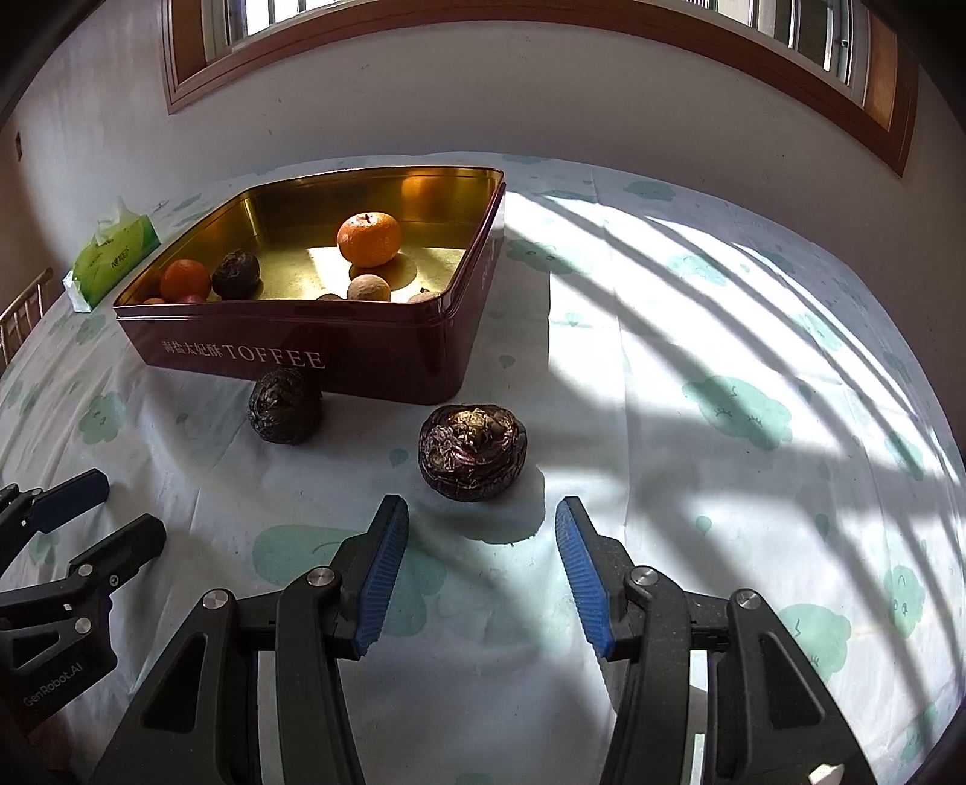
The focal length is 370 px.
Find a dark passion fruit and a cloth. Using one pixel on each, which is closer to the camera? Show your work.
Dark passion fruit: pixel (471, 448), depth ≈ 11.8 cm
Cloth: pixel (699, 374), depth ≈ 16.9 cm
Compare the depths: 11.8 < 16.9
Answer: dark passion fruit
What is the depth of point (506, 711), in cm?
8.5
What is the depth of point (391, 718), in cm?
8.2
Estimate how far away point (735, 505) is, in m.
0.124
